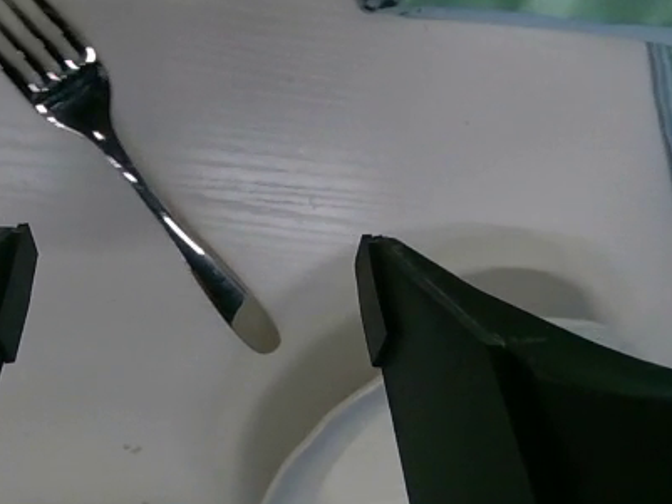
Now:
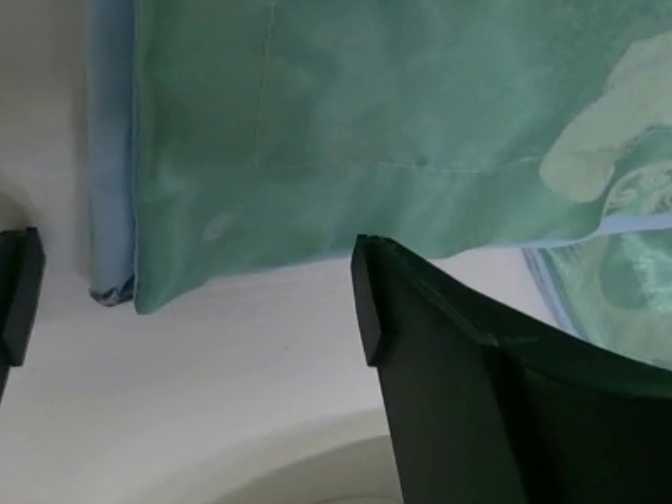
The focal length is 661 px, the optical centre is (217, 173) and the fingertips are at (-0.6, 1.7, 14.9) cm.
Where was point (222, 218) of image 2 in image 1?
out of view
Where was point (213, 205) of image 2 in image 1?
out of view
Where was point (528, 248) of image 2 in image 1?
[658, 45]
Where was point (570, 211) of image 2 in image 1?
out of view
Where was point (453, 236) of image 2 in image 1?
[616, 4]
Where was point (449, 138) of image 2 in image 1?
out of view
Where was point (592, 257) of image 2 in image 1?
out of view
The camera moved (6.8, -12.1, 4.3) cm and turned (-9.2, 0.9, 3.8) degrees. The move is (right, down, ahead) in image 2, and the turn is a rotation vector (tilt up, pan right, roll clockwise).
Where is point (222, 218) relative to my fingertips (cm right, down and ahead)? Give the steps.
In image 1: out of view, so can't triangulate
Depth by eye: about 15.0 cm
Right of the camera = (x - centre x) * depth / focal length = (222 - 217) * 15.0 / 661 = 0.1 cm
Down from the camera = (y - centre y) * depth / focal length = (218 - 173) * 15.0 / 661 = 1.0 cm
From the fingertips = (right, down, depth) - fingertips = (0.1, 1.0, 15.0) - (-0.6, 1.7, 14.9) = (0.7, -0.7, 0.1) cm
Is that point where the fingertips would close? maybe
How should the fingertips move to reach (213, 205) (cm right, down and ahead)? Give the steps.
In image 1: out of view, so can't triangulate
Depth by eye: about 14.6 cm
Right of the camera = (x - centre x) * depth / focal length = (213 - 217) * 14.6 / 661 = -0.1 cm
Down from the camera = (y - centre y) * depth / focal length = (205 - 173) * 14.6 / 661 = 0.7 cm
From the fingertips = (right, down, depth) - fingertips = (-0.1, 0.7, 14.6) - (-0.6, 1.7, 14.9) = (0.5, -1.0, -0.3) cm
Is that point where the fingertips would close? maybe
